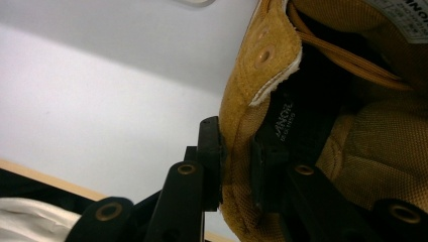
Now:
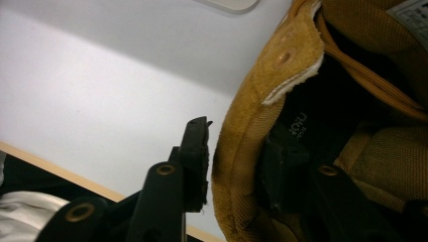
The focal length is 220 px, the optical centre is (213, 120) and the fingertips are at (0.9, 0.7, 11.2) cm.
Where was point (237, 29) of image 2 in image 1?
[202, 22]
